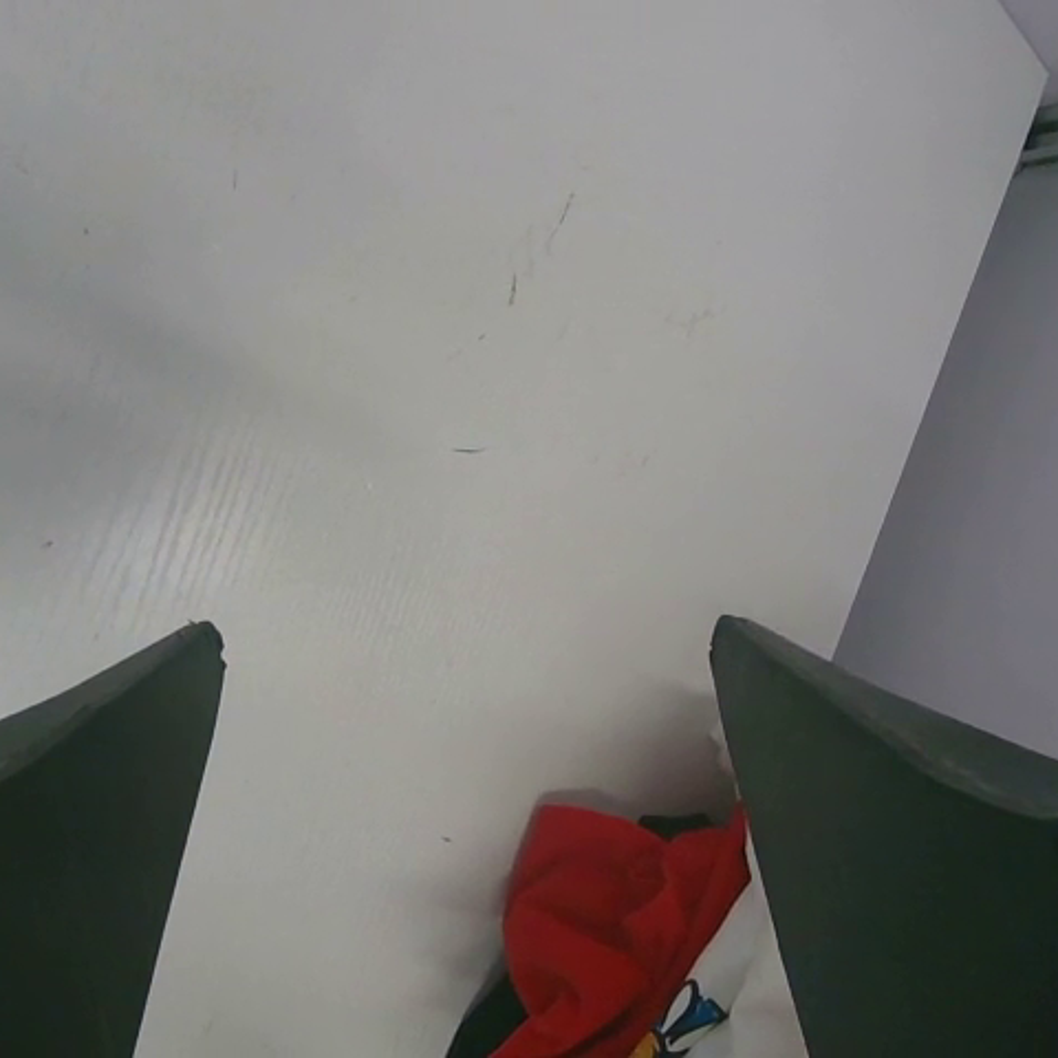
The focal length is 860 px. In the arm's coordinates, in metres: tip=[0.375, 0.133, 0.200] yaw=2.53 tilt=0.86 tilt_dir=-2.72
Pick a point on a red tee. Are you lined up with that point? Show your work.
Red tee: pixel (613, 902)
Going straight down, the gripper lands at: (208, 513)
Error right in the picture ≈ 0.159 m
Error up in the picture ≈ -0.183 m
Picture right, in the arm's axes = (cos(yaw), sin(yaw)) = (cos(2.53), sin(2.53)) = (-0.819, 0.574)
Picture up, in the arm's axes = (-sin(yaw), cos(yaw)) = (-0.574, -0.819)
Move = error right × picture right + error up × picture up = 0.159 × (-0.819, 0.574) + (-0.183) × (-0.574, -0.819) = (-0.025, 0.241) m
New position = tip + move = (0.375, 0.133) + (-0.025, 0.241) = (0.350, 0.374) m
Length of the move = √((-0.025)² + 0.241²) = 0.242 m
Lined up (within 0.02 m)? 0.242 ≥ 0.02, so no
